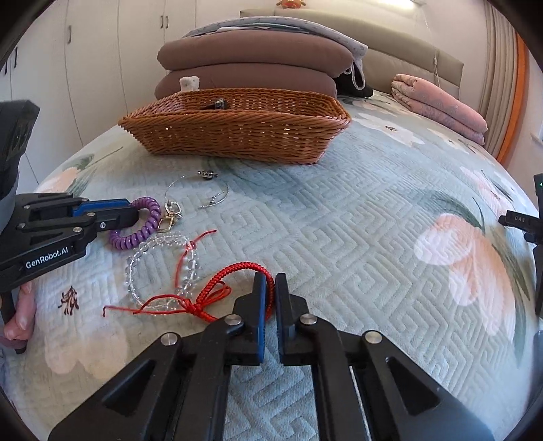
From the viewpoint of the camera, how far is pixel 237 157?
0.760ft

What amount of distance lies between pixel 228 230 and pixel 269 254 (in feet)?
0.122

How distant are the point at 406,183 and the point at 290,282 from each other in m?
0.208

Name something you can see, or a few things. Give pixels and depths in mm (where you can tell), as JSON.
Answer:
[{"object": "quilt", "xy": [356, 237], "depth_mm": 155}, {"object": "red cord bracelet", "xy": [237, 274]}]

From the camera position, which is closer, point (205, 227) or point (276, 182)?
point (205, 227)

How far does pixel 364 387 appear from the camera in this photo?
0.049 metres

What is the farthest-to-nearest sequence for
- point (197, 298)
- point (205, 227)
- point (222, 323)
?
point (205, 227) > point (197, 298) > point (222, 323)

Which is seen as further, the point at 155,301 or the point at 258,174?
the point at 258,174

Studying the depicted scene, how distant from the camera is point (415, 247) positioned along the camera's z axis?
0.148 metres

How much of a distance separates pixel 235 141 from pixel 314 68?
49.3 centimetres

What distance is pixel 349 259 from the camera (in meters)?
0.140

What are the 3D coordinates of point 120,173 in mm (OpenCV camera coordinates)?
(-199, -69, 218)

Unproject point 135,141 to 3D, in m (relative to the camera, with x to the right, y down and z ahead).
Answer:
(-0.243, -0.151, 0.295)

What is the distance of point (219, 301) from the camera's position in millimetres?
115

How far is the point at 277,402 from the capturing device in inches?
2.97

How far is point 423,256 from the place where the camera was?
0.141m

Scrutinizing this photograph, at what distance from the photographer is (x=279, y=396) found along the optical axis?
7.8cm
